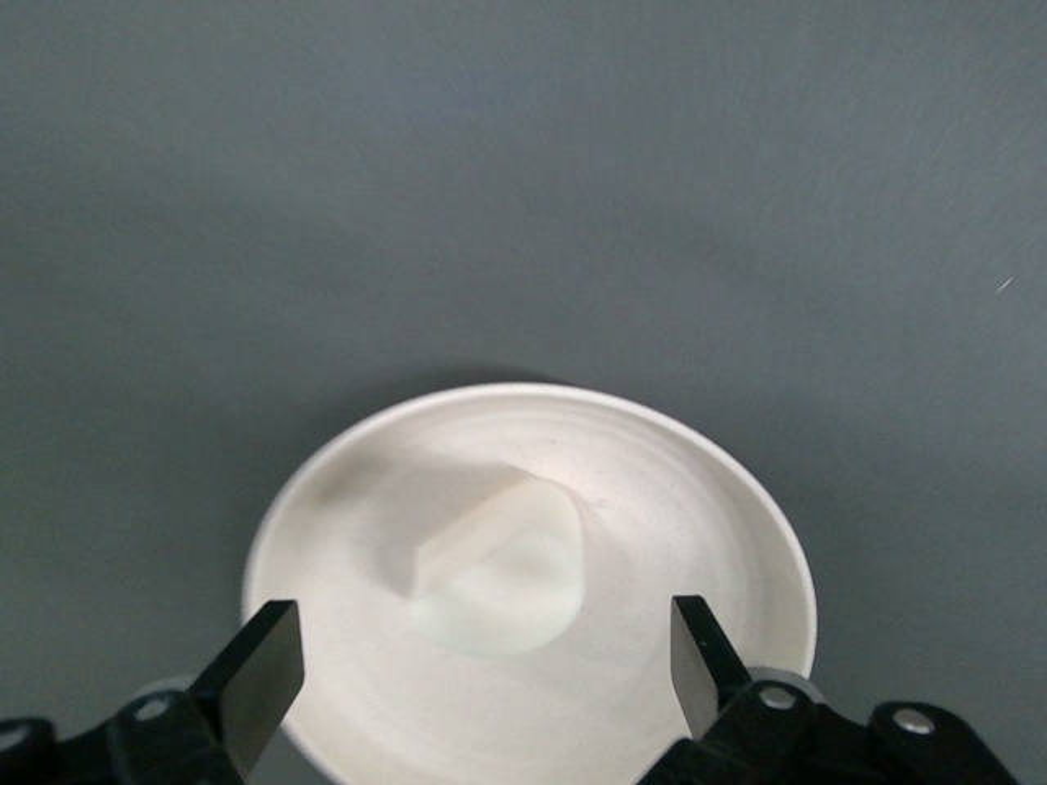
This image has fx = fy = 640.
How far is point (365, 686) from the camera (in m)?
0.25
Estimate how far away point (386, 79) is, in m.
0.19
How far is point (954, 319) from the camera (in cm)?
20.7
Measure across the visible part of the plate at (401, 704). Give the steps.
Physical span ≈ 20.2 cm
Edge pixels: (246, 583), (810, 583)
Span in the image = 810 - 246 = 564 px
